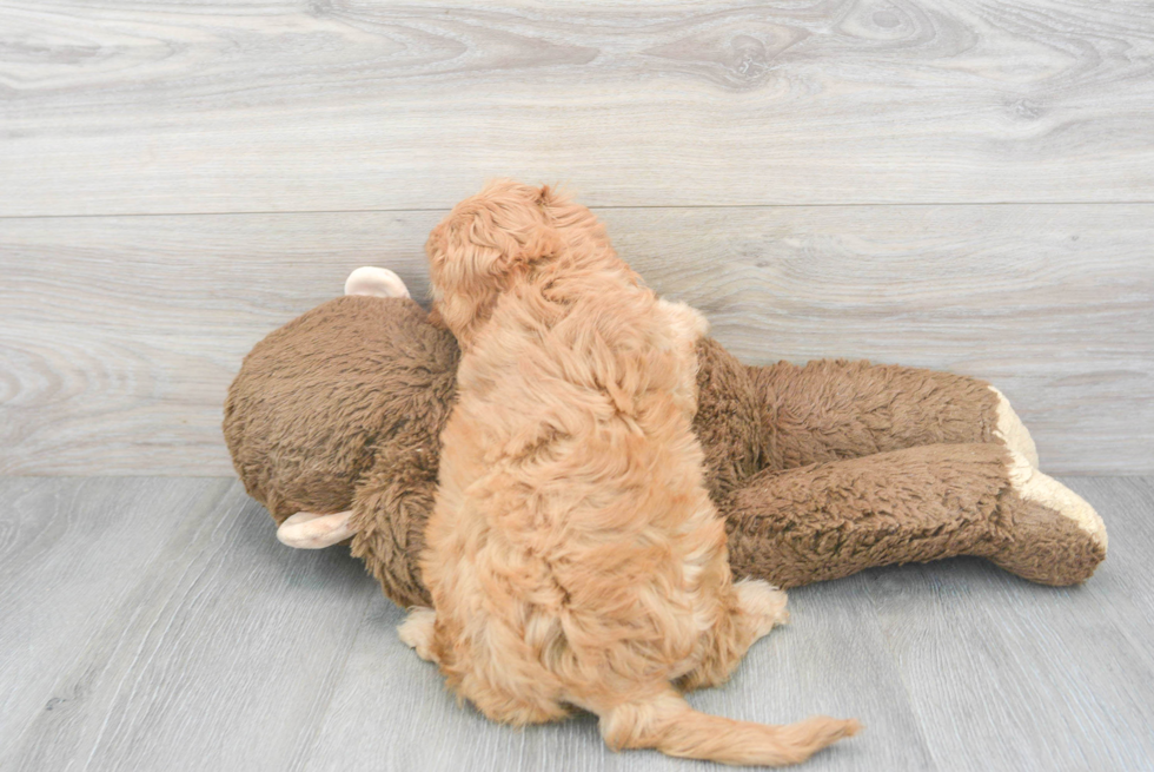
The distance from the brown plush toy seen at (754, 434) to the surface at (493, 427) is 172 millimeters.
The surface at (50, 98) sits 635 millimeters from the camera.
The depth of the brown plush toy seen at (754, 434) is 607 millimeters.
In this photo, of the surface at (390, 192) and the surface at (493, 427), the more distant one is the surface at (390, 192).
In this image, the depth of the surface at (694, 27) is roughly 600 millimeters.
